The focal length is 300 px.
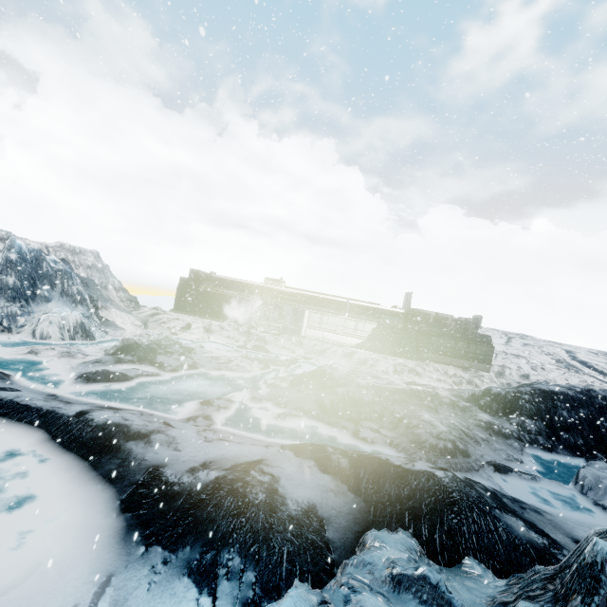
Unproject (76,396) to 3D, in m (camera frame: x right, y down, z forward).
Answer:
(-8.22, 3.38, 10.98)

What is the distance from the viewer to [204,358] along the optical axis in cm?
1878

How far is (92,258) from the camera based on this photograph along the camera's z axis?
27062 millimetres

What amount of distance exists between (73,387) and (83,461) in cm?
549

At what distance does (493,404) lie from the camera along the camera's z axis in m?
17.5

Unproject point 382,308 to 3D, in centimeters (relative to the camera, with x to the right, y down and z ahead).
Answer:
(857, 56, 3284)

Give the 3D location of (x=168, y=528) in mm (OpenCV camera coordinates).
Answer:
(-2547, 4244, 5719)

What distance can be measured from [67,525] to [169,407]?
19.8 ft

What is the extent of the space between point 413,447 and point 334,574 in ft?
22.6

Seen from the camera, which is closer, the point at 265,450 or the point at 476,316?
the point at 265,450

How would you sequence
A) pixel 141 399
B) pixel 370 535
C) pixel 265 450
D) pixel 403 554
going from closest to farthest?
1. pixel 403 554
2. pixel 370 535
3. pixel 265 450
4. pixel 141 399

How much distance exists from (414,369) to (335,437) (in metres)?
15.5

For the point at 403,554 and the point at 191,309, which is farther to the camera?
the point at 191,309

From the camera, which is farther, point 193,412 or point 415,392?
point 415,392

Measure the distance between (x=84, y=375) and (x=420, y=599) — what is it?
13349 millimetres

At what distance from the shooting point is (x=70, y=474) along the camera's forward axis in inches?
277

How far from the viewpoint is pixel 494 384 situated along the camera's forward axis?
25875mm

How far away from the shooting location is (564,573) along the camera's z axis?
390 cm

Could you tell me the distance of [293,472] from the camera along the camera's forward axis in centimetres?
780

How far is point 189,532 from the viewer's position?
5.63m

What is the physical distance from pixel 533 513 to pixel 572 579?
6328 millimetres

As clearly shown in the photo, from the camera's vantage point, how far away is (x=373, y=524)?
6.63 metres

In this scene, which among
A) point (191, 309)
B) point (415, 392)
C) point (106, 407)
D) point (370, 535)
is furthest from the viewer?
point (191, 309)
